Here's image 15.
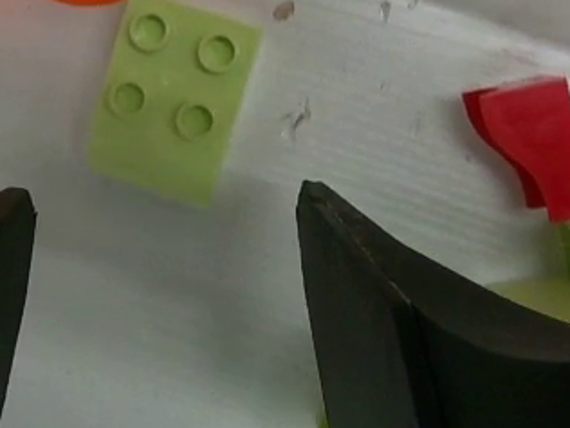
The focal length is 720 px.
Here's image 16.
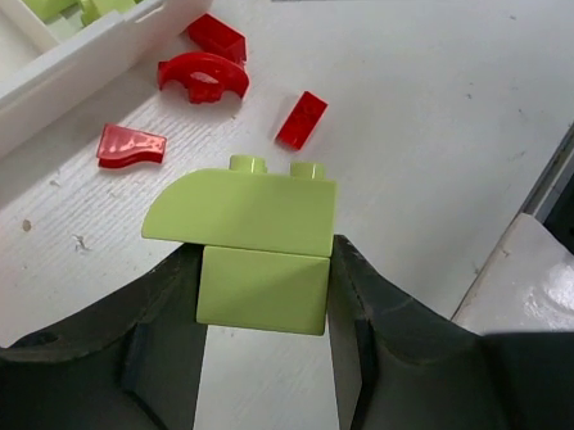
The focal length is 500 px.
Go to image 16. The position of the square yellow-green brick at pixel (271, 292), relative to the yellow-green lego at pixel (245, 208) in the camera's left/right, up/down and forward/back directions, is 7 millimetres right, 21 millimetres down and 3 millimetres back.
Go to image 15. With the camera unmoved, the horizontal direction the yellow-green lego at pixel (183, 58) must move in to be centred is right.
